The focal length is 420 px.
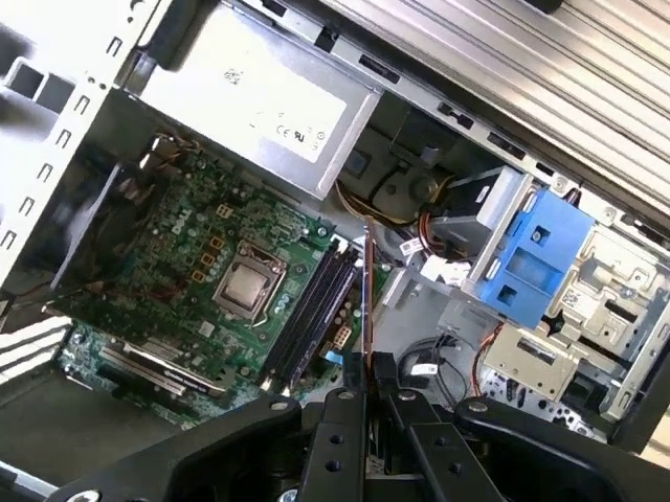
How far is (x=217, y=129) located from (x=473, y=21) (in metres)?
0.31

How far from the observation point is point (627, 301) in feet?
0.91

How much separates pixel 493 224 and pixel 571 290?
6.9cm

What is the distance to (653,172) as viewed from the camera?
436mm

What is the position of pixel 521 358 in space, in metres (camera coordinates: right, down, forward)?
(0.124, 0.068, 0.273)

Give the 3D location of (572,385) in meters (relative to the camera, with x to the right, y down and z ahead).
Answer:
(0.177, 0.097, 0.307)

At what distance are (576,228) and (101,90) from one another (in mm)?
299

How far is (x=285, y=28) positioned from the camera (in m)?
0.24

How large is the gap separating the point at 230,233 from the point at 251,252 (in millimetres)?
27

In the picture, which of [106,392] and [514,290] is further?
[106,392]

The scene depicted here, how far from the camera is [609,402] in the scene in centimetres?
27.3

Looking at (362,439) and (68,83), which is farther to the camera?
(68,83)

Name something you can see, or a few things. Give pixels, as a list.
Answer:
- thin dark strip (366, 293)

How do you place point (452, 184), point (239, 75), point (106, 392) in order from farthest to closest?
point (106, 392)
point (452, 184)
point (239, 75)

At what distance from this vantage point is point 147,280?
398 mm

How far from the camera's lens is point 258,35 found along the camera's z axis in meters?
0.25

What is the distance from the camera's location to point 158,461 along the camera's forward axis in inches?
3.29

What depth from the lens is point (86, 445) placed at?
1.078ft
